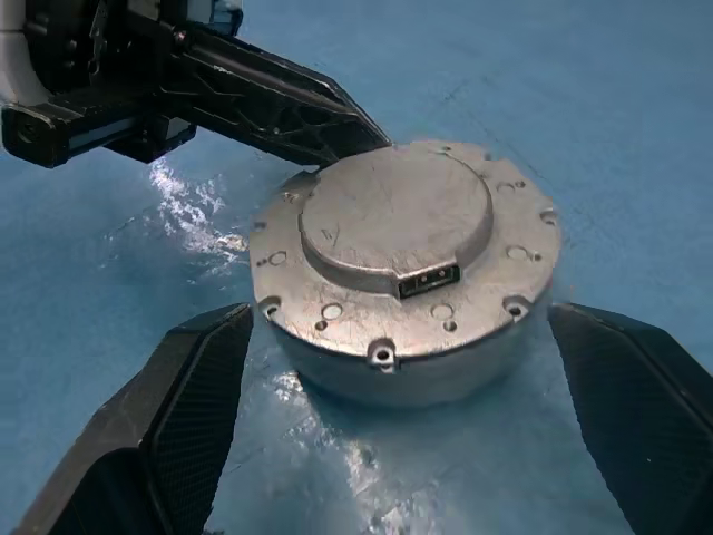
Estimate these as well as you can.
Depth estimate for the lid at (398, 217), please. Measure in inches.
4.8
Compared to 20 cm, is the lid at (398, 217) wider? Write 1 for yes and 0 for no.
0
